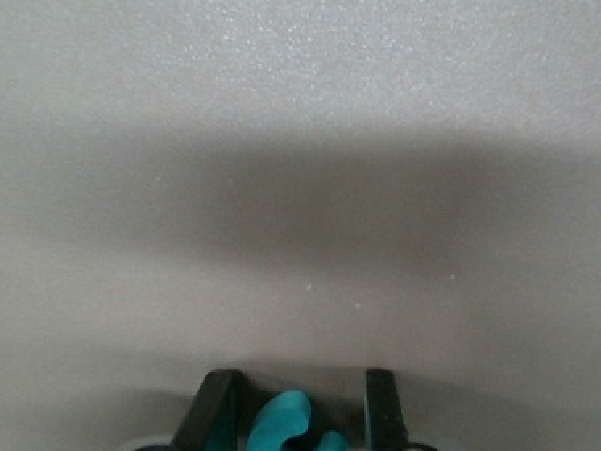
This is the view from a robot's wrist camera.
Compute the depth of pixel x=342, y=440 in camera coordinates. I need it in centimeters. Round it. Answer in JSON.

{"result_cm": 16}

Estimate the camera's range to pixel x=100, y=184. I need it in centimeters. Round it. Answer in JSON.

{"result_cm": 16}

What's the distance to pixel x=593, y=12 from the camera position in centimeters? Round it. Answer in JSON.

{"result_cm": 14}

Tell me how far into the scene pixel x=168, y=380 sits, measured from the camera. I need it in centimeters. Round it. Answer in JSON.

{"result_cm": 16}

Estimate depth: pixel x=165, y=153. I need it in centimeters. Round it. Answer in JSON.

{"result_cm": 15}

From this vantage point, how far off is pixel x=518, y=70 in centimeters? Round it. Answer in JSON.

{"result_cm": 14}

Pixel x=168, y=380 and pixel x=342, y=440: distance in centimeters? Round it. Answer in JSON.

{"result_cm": 5}

